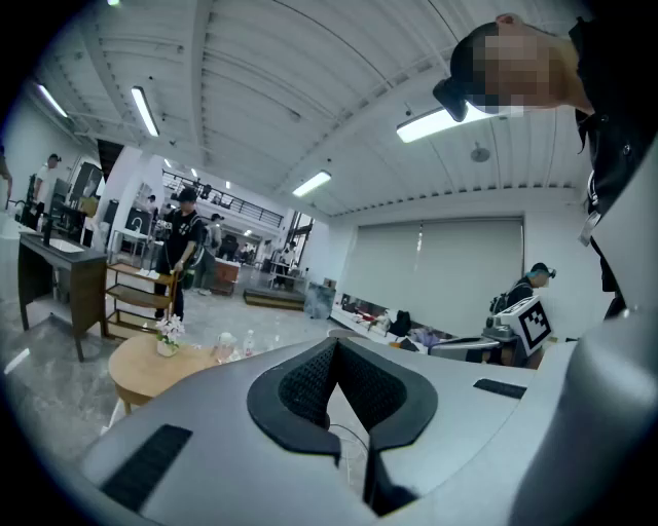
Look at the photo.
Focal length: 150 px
1. How far back from the lens is the spot at [395, 262]?
2.99 meters
2. Please tell me the depth of the spot at [381, 323] as seen from the camera.
2.63 meters
3. Looking at this photo, is the spot at [417, 181] or the spot at [409, 195] farther from where the picture was taken?
The spot at [409, 195]
4. Is the spot at [381, 261] at less than 2 meters from the camera?
No
5. So how far is the spot at [417, 181] from the spot at [409, 195]?
0.46 meters
